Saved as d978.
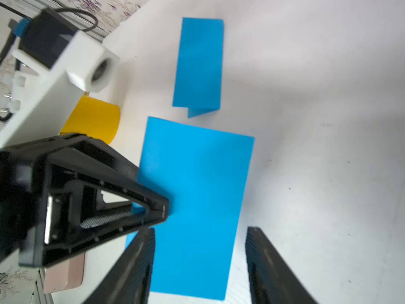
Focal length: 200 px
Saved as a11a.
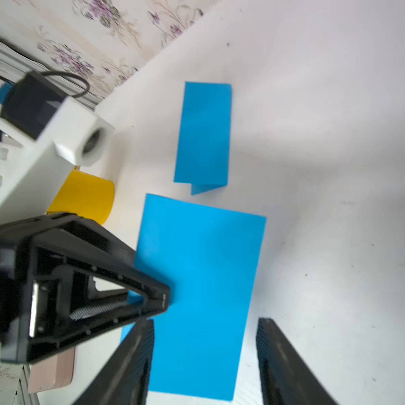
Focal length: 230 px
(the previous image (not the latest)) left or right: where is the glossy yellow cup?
Left

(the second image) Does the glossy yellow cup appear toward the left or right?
Left

